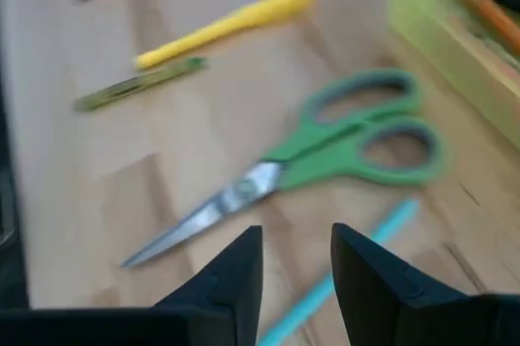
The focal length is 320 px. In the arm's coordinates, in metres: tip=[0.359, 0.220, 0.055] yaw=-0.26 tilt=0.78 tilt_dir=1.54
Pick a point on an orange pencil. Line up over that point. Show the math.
Orange pencil: at (518, 41)
Spot straight below the gripper: (312, 264)
Offset right in the image ≈ 0.125 m
Offset up in the image ≈ 0.122 m
Image right, in the arm's axes = (cos(yaw), sin(yaw)) = (cos(-0.26), sin(-0.26)) = (0.966, -0.257)
Image up, in the arm's axes = (-sin(yaw), cos(yaw)) = (0.257, 0.966)
Move = offset right × image right + offset up × image up = 0.125 × (0.966, -0.257) + 0.122 × (0.257, 0.966) = (0.152, 0.086) m
Goal = tip + move = (0.359, 0.220) + (0.152, 0.086) = (0.511, 0.306) m
Distance to move = √(0.152² + 0.086²) = 0.175 m
Lined up before moving (within 0.02 m)? 0.175 ≥ 0.02, so no
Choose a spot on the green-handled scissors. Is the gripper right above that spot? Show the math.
Green-handled scissors: at (320, 154)
Spot straight below the gripper: (312, 264)
Offset right in the image ≈ 0.008 m
Offset up in the image ≈ 0.059 m
Image right, in the arm's axes = (cos(yaw), sin(yaw)) = (cos(-0.26), sin(-0.26)) = (0.966, -0.257)
Image up, in the arm's axes = (-sin(yaw), cos(yaw)) = (0.257, 0.966)
Move = offset right × image right + offset up × image up = 0.008 × (0.966, -0.257) + 0.059 × (0.257, 0.966) = (0.023, 0.055) m
Goal = tip + move = (0.359, 0.220) + (0.023, 0.055) = (0.382, 0.275) m
Distance to move = √(0.023² + 0.055²) = 0.060 m
Lined up (within 0.02 m)? 0.060 ≥ 0.02, so no
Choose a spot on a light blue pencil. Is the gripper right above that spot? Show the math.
Light blue pencil: at (389, 227)
Spot straight below the gripper: (312, 264)
Offset right in the image ≈ 0.040 m
Offset up in the image ≈ 0.018 m
Image right, in the arm's axes = (cos(yaw), sin(yaw)) = (cos(-0.26), sin(-0.26)) = (0.966, -0.257)
Image up, in the arm's axes = (-sin(yaw), cos(yaw)) = (0.257, 0.966)
Move = offset right × image right + offset up × image up = 0.040 × (0.966, -0.257) + 0.018 × (0.257, 0.966) = (0.043, 0.007) m
Goal = tip + move = (0.359, 0.220) + (0.043, 0.007) = (0.402, 0.227) m
Distance to move = √(0.043² + 0.007²) = 0.044 m
Lined up (within 0.02 m)? 0.044 ≥ 0.02, so no
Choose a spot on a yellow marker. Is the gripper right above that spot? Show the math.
Yellow marker: at (245, 18)
Spot straight below the gripper: (312, 264)
Offset right in the image ≈ -0.037 m
Offset up in the image ≈ 0.168 m
Image right, in the arm's axes = (cos(yaw), sin(yaw)) = (cos(-0.26), sin(-0.26)) = (0.966, -0.257)
Image up, in the arm's axes = (-sin(yaw), cos(yaw)) = (0.257, 0.966)
Move = offset right × image right + offset up × image up = -0.037 × (0.966, -0.257) + 0.168 × (0.257, 0.966) = (0.007, 0.172) m
Goal = tip + move = (0.359, 0.220) + (0.007, 0.172) = (0.366, 0.392) m
Distance to move = √(0.007² + 0.172²) = 0.172 m
Lined up (within 0.02 m)? 0.172 ≥ 0.02, so no
